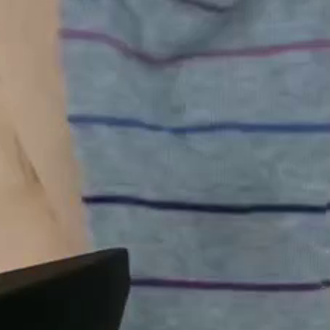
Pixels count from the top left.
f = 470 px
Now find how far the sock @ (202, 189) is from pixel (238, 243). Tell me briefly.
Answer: About 0.019 meters, straight-line.
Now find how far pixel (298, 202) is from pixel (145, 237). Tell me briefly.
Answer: About 0.045 meters, straight-line.
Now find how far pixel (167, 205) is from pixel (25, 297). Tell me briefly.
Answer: About 0.068 meters, straight-line.
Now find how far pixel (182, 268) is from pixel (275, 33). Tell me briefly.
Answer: About 0.071 meters, straight-line.
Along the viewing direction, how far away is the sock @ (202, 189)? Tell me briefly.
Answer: Roughly 0.133 meters from the viewpoint.
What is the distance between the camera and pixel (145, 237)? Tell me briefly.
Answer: Roughly 0.137 meters from the viewpoint.
